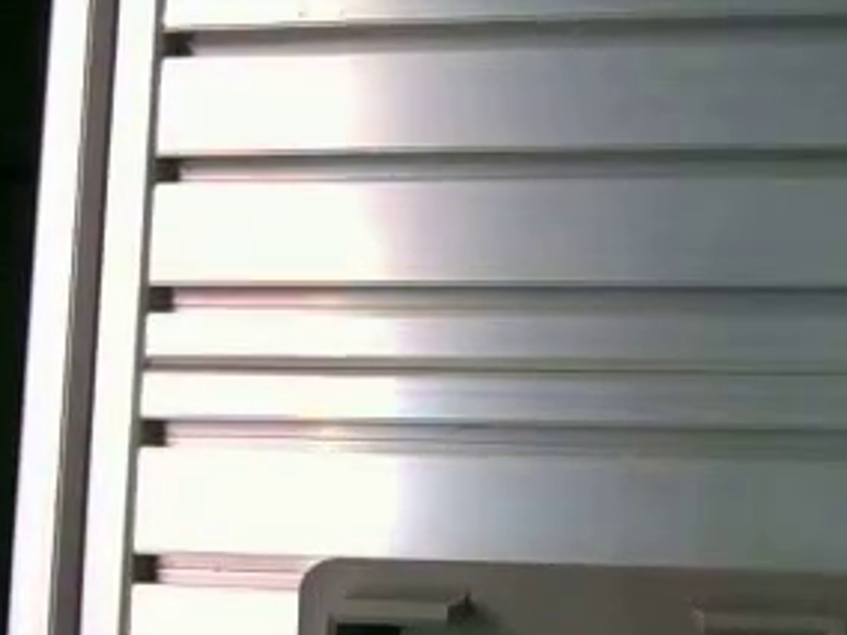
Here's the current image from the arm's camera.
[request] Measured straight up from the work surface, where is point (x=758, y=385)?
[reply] It's 0.0 inches up.
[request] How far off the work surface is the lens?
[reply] The camera is at 12.9 inches.
